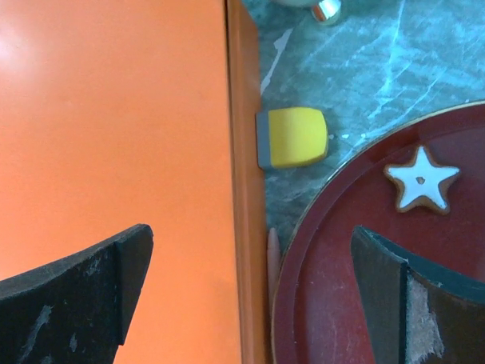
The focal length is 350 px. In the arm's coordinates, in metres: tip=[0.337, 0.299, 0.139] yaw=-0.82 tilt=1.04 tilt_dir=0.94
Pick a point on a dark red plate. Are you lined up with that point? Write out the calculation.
Dark red plate: at (479, 263)
Going straight down, the gripper lands at: (302, 236)
Offset right in the picture: about 0.115 m
Offset up in the picture: about -0.019 m
Picture right, in the arm's axes = (cos(yaw), sin(yaw)) = (cos(-0.82), sin(-0.82)) = (0.682, -0.731)
Picture up, in the arm's axes = (-sin(yaw), cos(yaw)) = (0.731, 0.682)
Move = offset right * picture right + offset up * picture up = 0.115 * (0.682, -0.731) + (-0.019) * (0.731, 0.682) = (0.065, -0.097) m
New position = tip + move = (0.337, 0.299) + (0.065, -0.097) = (0.402, 0.202) m
Length of the move = sqrt(0.065^2 + (-0.097)^2) = 0.117 m
Lined up (within 0.02 m)? 0.117 >= 0.02, so no
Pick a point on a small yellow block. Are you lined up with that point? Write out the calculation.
Small yellow block: at (293, 136)
Going straight down, the gripper lands at: (302, 236)
Offset right in the picture: about -0.005 m
Offset up in the picture: about 0.073 m
Picture right, in the arm's axes = (cos(yaw), sin(yaw)) = (cos(-0.82), sin(-0.82)) = (0.682, -0.731)
Picture up, in the arm's axes = (-sin(yaw), cos(yaw)) = (0.731, 0.682)
Move = offset right * picture right + offset up * picture up = -0.005 * (0.682, -0.731) + 0.073 * (0.731, 0.682) = (0.050, 0.053) m
New position = tip + move = (0.337, 0.299) + (0.050, 0.053) = (0.387, 0.352) m
Length of the move = sqrt(0.050^2 + 0.053^2) = 0.073 m
Lined up (within 0.02 m)? 0.073 >= 0.02, so no
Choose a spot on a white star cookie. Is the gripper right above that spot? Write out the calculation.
White star cookie: at (421, 177)
Going straight down, the gripper lands at: (302, 236)
Offset right in the picture: about 0.081 m
Offset up in the picture: about 0.039 m
Picture right, in the arm's axes = (cos(yaw), sin(yaw)) = (cos(-0.82), sin(-0.82)) = (0.682, -0.731)
Picture up, in the arm's axes = (-sin(yaw), cos(yaw)) = (0.731, 0.682)
Move = offset right * picture right + offset up * picture up = 0.081 * (0.682, -0.731) + 0.039 * (0.731, 0.682) = (0.084, -0.033) m
New position = tip + move = (0.337, 0.299) + (0.084, -0.033) = (0.421, 0.266) m
Length of the move = sqrt(0.084^2 + (-0.033)^2) = 0.090 m
Lined up (within 0.02 m)? 0.090 >= 0.02, so no
